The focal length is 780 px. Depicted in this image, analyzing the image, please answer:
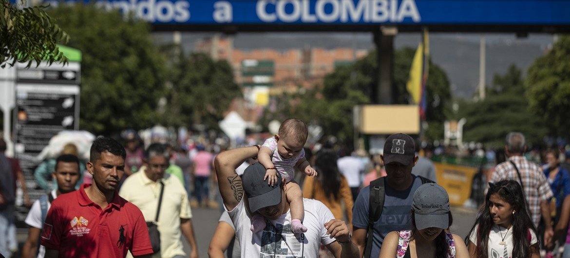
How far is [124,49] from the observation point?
32344 mm

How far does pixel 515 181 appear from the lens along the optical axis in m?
5.29

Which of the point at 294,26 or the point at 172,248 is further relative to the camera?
the point at 294,26

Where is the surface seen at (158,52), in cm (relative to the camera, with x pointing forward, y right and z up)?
(4544, -743, 449)

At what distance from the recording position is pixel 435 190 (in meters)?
4.07

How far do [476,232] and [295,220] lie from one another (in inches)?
66.8

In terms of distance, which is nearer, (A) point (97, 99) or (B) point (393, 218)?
(B) point (393, 218)

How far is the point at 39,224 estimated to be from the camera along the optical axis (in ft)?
19.9

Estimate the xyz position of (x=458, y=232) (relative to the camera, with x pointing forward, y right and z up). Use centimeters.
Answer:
(1442, 323, -193)

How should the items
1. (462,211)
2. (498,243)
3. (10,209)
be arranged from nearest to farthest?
(498,243) < (10,209) < (462,211)

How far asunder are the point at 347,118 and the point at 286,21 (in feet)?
128

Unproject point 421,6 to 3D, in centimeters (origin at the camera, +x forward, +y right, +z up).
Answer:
(2358, 415, 374)

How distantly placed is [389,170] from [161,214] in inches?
102

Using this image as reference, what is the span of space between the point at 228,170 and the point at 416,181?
1750 mm

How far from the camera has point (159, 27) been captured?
2523cm

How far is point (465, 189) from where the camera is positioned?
20391mm

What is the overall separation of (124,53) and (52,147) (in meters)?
22.5

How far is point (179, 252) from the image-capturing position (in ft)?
23.7

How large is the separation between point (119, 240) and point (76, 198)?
1.25ft

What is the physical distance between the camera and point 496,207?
5145 millimetres

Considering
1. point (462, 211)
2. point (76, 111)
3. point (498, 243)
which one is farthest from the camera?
point (462, 211)

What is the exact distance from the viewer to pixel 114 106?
105 ft

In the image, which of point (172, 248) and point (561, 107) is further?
point (561, 107)
